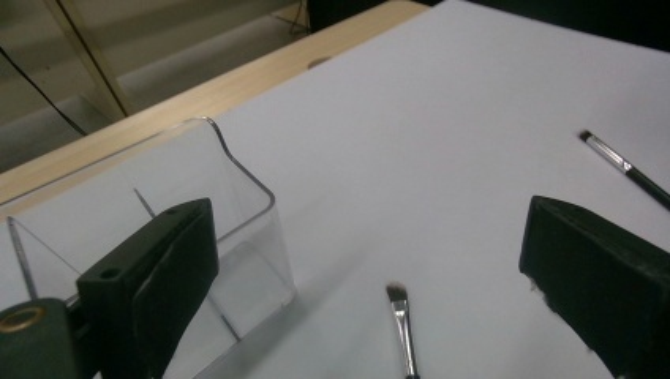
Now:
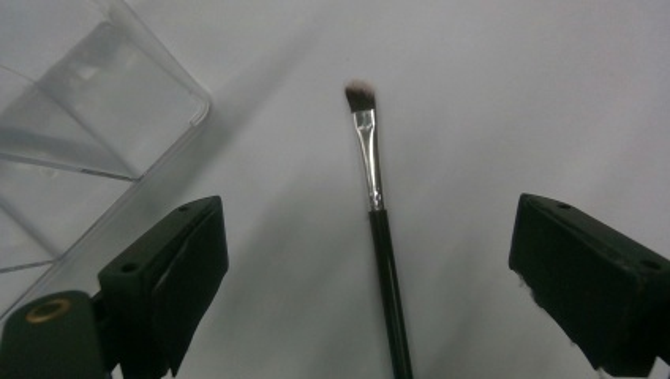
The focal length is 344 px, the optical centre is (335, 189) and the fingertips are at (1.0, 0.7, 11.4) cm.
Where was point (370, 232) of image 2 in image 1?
out of view
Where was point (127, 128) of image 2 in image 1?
[240, 305]
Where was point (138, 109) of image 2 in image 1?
[250, 293]
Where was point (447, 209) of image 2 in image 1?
out of view
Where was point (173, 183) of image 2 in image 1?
[261, 346]
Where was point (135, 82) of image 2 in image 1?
[252, 277]
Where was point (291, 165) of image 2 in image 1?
[346, 337]
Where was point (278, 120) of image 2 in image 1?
[340, 305]
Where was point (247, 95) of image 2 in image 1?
[320, 287]
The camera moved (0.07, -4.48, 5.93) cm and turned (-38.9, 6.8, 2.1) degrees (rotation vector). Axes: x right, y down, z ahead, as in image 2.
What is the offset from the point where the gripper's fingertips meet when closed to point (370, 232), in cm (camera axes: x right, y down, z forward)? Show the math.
In image 1: out of view, so can't triangulate
Estimated depth: about 13.8 cm
Right of the camera = (x - centre x) * depth / focal length = (370 - 335) * 13.8 / 344 = 1.4 cm
Down from the camera = (y - centre y) * depth / focal length = (232 - 189) * 13.8 / 344 = 1.7 cm
Offset = (right, down, depth) - fingertips = (1.4, 1.7, 13.8) - (1.0, 0.7, 11.4) = (0.4, 1.0, 2.4) cm
Between the fingers? no
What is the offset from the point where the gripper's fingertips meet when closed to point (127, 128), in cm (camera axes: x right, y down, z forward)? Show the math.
In image 1: (240, 305)
Lens distortion: small
Corrected for the turn = (240, 305) rotated by (38.9, -6.8, -2.1) degrees = (192, 66)
Disparity in x = 192 - 127 = 65 px
Pixels from centre = 192 - 335 = -143 px
Depth = (focal length * move right - pixels from centre * move ahead) / disparity = (344 * 0.07 - (-143) * 5.93) / 65 = (24.08 - (-847.99)) / 65 = 872.07 / 65 = 13.4 cm
Right of the camera = (x - centre x) * depth / focal length = (127 - 335) * 13.4 / 344 = -8.1 cm
Down from the camera = (y - centre y) * depth / focal length = (128 - 189) * 13.4 / 344 = -2.4 cm
Offset = (right, down, depth) - fingertips = (-8.1, -2.4, 13.4) - (1.0, 0.7, 11.4) = (-9.1, -3.1, 2.0) cm
Between the fingers? no
